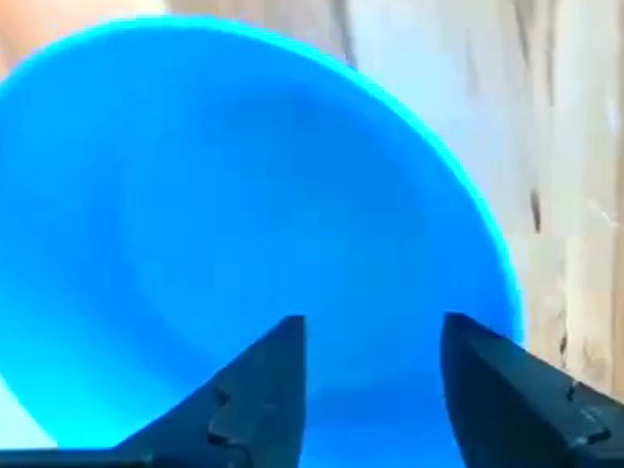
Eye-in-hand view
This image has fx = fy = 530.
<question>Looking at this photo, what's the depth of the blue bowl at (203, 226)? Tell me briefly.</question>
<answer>Approximately 0.143 m.</answer>
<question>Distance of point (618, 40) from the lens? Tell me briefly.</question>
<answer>Point (618, 40) sits about 0.107 m away.</answer>
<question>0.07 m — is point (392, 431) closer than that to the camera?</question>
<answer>no</answer>
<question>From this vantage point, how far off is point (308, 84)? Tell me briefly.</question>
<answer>I'd say 0.116 m.</answer>
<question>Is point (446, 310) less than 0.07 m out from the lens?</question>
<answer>no</answer>
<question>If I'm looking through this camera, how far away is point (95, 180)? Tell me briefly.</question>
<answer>Close to 0.131 m.</answer>
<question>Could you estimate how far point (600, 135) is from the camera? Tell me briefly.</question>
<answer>Roughly 0.115 m from the viewpoint.</answer>
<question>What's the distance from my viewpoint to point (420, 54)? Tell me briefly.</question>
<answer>Its depth is about 0.119 m.</answer>
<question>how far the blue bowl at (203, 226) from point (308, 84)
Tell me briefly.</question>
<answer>About 0.049 m.</answer>
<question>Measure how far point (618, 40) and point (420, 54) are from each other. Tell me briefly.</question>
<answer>Roughly 0.040 m.</answer>
